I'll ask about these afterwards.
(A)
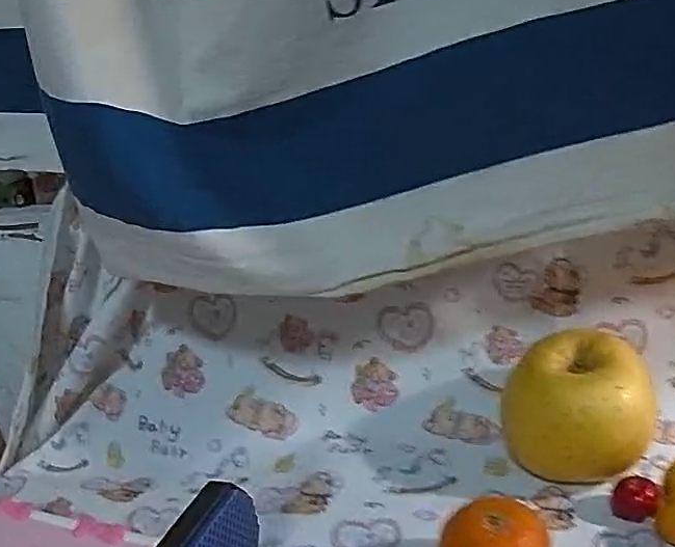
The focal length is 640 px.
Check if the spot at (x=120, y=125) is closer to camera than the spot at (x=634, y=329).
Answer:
yes
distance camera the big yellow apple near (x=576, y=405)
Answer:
11.4 in
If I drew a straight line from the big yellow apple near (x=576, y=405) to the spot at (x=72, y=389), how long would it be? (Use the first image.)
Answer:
13.5 in
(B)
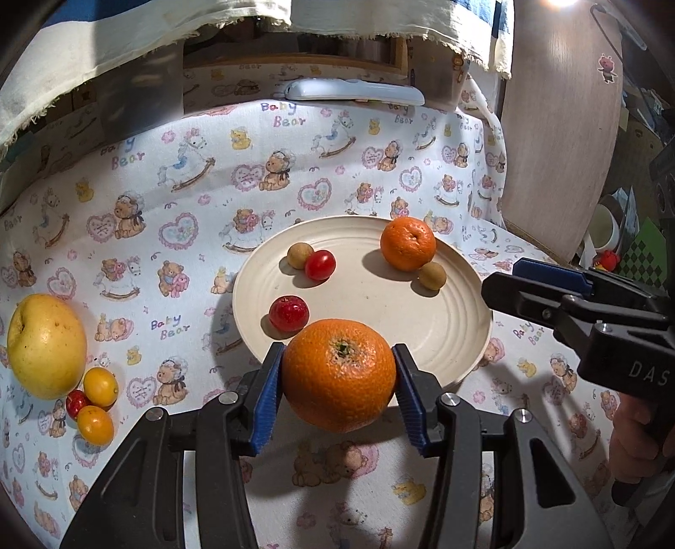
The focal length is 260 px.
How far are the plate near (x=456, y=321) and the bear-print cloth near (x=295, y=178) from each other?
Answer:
7.3 in
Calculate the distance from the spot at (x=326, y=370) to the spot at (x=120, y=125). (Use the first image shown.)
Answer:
7.8 in
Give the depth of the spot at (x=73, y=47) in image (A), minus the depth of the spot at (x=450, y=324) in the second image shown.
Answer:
4.2 in
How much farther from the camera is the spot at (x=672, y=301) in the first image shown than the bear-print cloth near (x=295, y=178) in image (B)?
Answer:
4.8 in
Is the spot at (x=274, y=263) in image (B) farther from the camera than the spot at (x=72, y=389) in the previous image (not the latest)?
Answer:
no
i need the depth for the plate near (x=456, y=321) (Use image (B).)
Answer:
7.3 in
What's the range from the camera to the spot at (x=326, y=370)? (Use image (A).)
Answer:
16.1 in
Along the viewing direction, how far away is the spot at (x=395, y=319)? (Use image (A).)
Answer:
15.5 in
